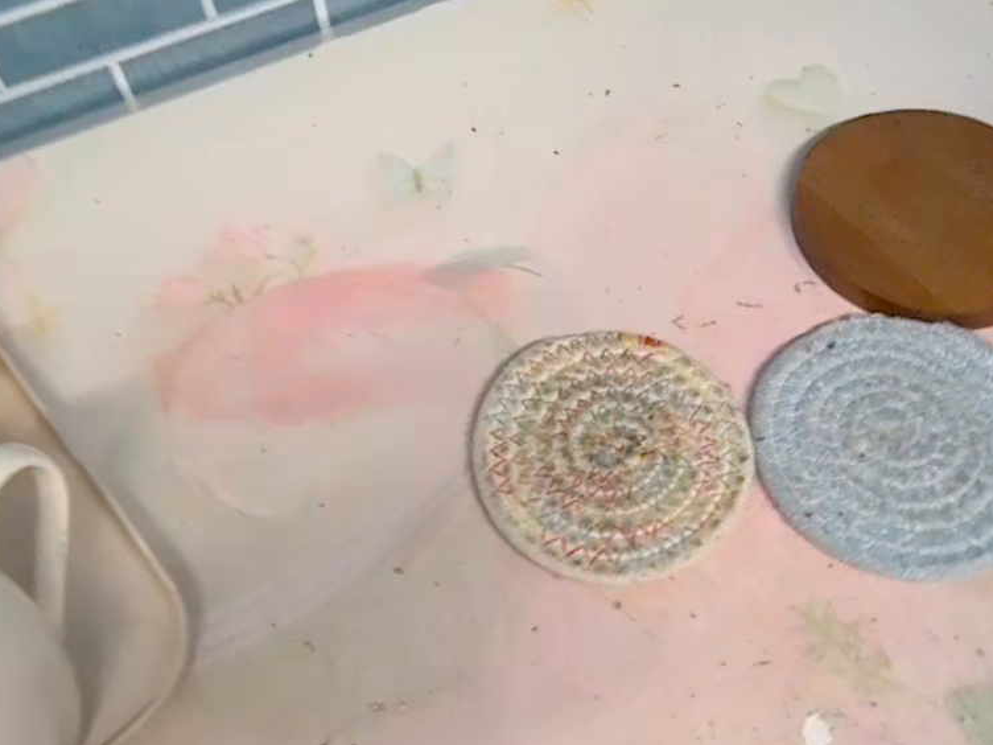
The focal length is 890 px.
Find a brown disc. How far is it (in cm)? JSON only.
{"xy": [936, 226], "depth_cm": 37.4}
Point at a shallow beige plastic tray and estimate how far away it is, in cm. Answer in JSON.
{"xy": [153, 633], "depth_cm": 33.1}
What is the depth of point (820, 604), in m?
0.313
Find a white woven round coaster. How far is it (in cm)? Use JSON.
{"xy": [610, 435], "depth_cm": 34.9}
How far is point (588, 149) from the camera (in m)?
0.430
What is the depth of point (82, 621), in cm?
33.6
